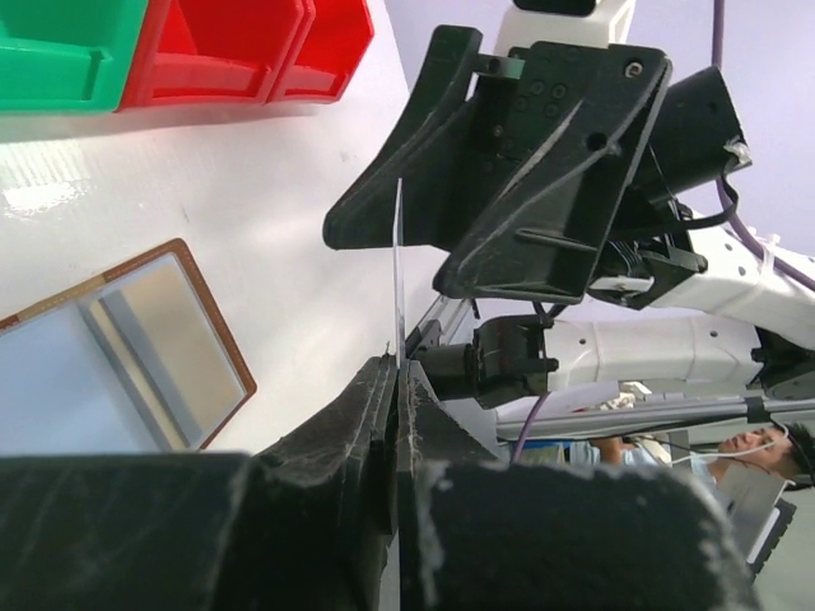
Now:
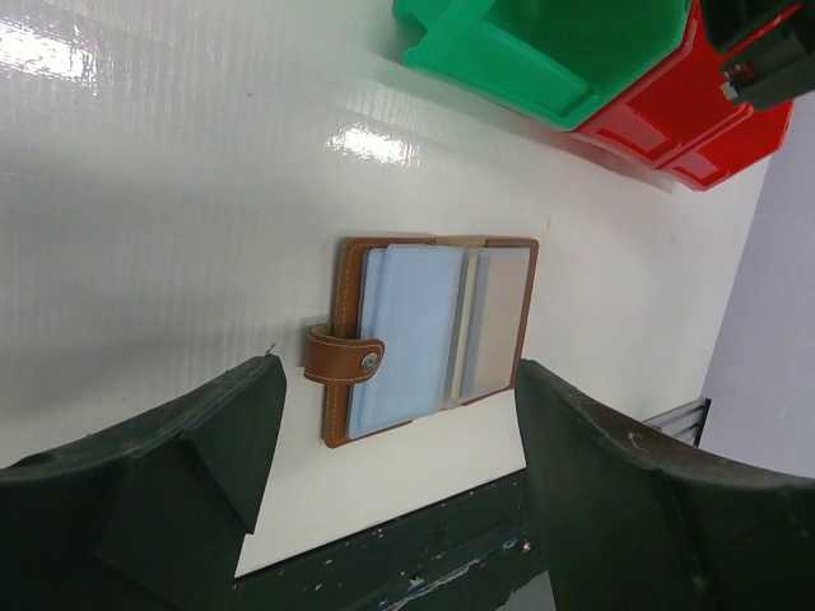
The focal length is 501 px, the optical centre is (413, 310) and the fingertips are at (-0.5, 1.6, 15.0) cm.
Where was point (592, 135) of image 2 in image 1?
[151, 102]
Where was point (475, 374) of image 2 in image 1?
[192, 414]
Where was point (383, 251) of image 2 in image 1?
out of view
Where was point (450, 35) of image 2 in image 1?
out of view
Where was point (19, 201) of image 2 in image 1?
out of view
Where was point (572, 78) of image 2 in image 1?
[59, 48]
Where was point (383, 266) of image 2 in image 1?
out of view
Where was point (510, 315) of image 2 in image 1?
[193, 329]
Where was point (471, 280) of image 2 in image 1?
[108, 325]
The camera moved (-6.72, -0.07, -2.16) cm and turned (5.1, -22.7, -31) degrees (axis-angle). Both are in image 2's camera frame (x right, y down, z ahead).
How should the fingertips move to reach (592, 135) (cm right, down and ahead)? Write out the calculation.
In image 1: (151, 102)
Lens distortion: small
With the camera's turn undone = (151, 102) rotated by (-5.1, 22.7, 31) degrees = (480, 120)
Parallax in x = 480 - 592 = -112 px
Pixels from centre = 480 - 413 = 67 px
Depth = (focal length × move right - pixels from centre × move ahead) / parallax = (501 × (-6.72) - 67 × (-2.16)) / (-112) = (-3366.72 - (-144.72)) / (-112) = -3222 / (-112) = 28.8 cm
Right of the camera ≈ 10.4 cm
Down from the camera ≈ -10.2 cm
Offset = (right, down, depth) - fingertips = (10.4, -10.2, 28.8) - (-0.5, 1.6, 15.0) = (10.9, -11.8, 13.8) cm
Is that point where the fingertips would close? no
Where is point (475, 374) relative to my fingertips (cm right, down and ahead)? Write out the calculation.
In image 1: (192, 414)
Lens distortion: small
With the camera's turn undone = (192, 414) rotated by (-5.1, 22.7, 31) degrees = (363, 378)
Parallax in x = 363 - 475 = -112 px
Pixels from centre = 363 - 413 = -50 px
Depth = (focal length × move right - pixels from centre × move ahead) / parallax = (501 × (-6.72) - (-50) × (-2.16)) / (-112) = (-3366.72 - 108) / (-112) = -3474.72 / (-112) = 31.0 cm
Right of the camera = (x - centre x) × depth / focal length = (475 - 413) × 31.0 / 501 = 3.8 cm
Down from the camera = (y - centre y) × depth / focal length = (374 - 310) × 31.0 / 501 = 4.0 cm
Offset = (right, down, depth) - fingertips = (3.8, 4.0, 31.0) - (-0.5, 1.6, 15.0) = (4.3, 2.4, 16.0) cm
Is that point where the fingertips would close? no
